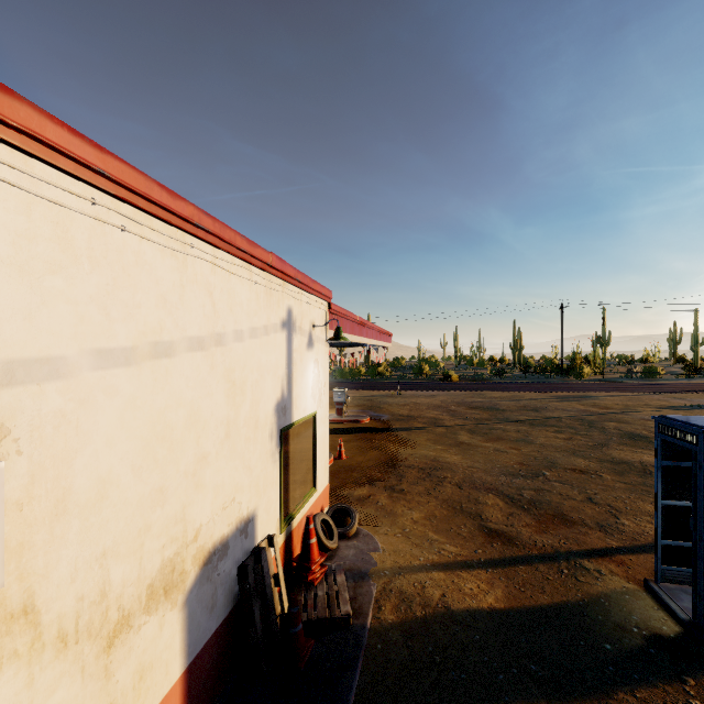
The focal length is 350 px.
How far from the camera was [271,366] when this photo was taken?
500 centimetres

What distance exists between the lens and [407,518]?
307 inches

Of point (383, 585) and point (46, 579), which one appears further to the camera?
point (383, 585)

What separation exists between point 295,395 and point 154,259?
11.3 ft

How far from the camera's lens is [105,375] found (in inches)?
96.0

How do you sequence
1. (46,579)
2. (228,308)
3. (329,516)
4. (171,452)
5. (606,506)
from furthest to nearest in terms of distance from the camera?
(606,506), (329,516), (228,308), (171,452), (46,579)

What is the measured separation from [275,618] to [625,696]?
3.97m

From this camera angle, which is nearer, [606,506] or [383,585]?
[383,585]

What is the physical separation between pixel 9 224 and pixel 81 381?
3.14 ft

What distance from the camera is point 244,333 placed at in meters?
4.29

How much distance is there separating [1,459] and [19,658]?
44.0 inches

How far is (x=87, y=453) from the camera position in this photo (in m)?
2.31

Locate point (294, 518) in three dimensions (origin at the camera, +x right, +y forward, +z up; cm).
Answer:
(-95, 579, -274)

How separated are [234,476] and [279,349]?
1.95 m

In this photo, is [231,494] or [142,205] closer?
[142,205]

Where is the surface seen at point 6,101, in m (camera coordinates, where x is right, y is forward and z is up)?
(-1.76, 1.79, 1.28)

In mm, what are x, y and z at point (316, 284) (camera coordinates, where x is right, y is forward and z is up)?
(-684, 6730, 1294)

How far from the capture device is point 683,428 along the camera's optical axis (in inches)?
188

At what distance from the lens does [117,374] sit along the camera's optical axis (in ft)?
8.30

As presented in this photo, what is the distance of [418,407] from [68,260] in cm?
2118

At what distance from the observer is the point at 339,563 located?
591cm

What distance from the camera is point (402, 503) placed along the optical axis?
28.0ft

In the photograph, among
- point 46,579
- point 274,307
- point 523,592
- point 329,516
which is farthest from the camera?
point 329,516
